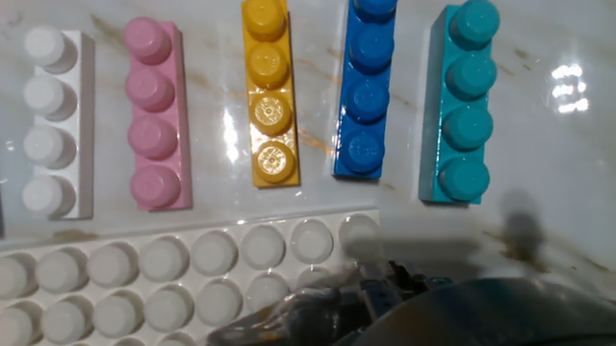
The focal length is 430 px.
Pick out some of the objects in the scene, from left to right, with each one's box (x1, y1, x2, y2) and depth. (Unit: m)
white building block baseplate: [0, 210, 382, 346], 0.284 m
white toy brick: [22, 26, 94, 219], 0.278 m
pink toy brick: [123, 17, 192, 211], 0.275 m
yellow toy brick: [242, 0, 299, 187], 0.279 m
blue toy brick: [333, 0, 398, 179], 0.260 m
blue toy brick: [419, 0, 500, 204], 0.262 m

